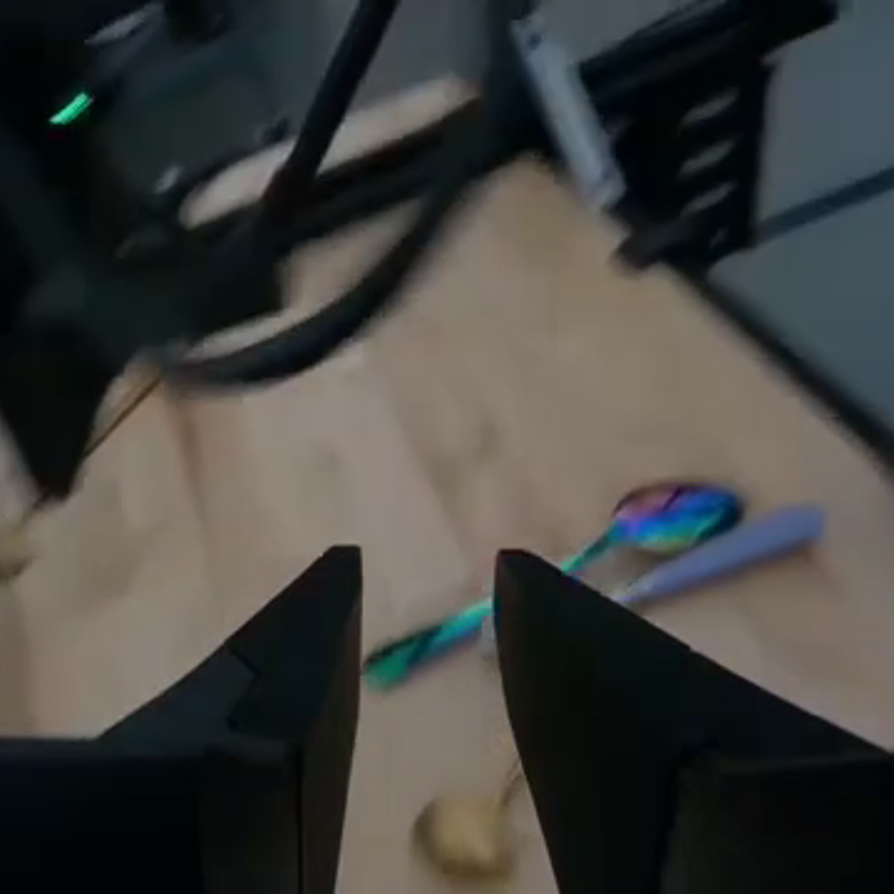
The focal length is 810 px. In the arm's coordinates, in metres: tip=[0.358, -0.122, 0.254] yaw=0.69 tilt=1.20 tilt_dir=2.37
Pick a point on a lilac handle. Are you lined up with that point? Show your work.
Lilac handle: pixel (773, 535)
Going straight down, the gripper lands: below the picture
Offset right in the picture ≈ 0.118 m
Offset up in the picture ≈ 0.181 m
Picture right, in the arm's axes = (cos(yaw), sin(yaw)) = (cos(0.69), sin(0.69)) = (0.771, 0.637)
Picture up, in the arm's axes = (-sin(yaw), cos(yaw)) = (-0.637, 0.771)
Move = offset right · picture right + offset up · picture up = 0.118 · (0.771, 0.637) + 0.181 · (-0.637, 0.771) = (-0.024, 0.215) m
Goal = tip + move = (0.358, -0.122) + (-0.024, 0.215) = (0.334, 0.093) m
Length of the move = √((-0.024)² + 0.215²) = 0.216 m
Lined up (within 0.02 m)? 0.216 ≥ 0.02, so no
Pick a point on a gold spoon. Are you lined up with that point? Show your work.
Gold spoon: pixel (458, 830)
Going straight down, the gripper lands: below the picture
Offset right in the picture ≈ -0.039 m
Offset up in the picture ≈ 0.067 m
Picture right, in the arm's axes = (cos(yaw), sin(yaw)) = (cos(0.69), sin(0.69)) = (0.771, 0.637)
Picture up, in the arm's axes = (-sin(yaw), cos(yaw)) = (-0.637, 0.771)
Move = offset right · picture right + offset up · picture up = -0.039 · (0.771, 0.637) + 0.067 · (-0.637, 0.771) = (-0.073, 0.027) m
Goal = tip + move = (0.358, -0.122) + (-0.073, 0.027) = (0.285, -0.095) m
Length of the move = √((-0.073)² + 0.027²) = 0.078 m
Lined up (within 0.02 m)? 0.078 ≥ 0.02, so no
